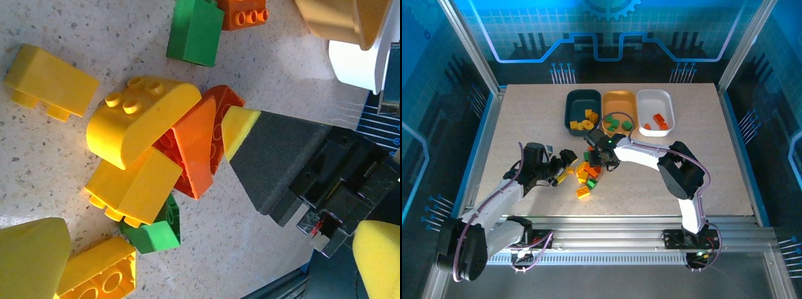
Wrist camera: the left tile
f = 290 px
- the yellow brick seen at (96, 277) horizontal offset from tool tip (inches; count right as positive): -2.5
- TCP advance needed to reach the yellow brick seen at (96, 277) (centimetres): 3.7
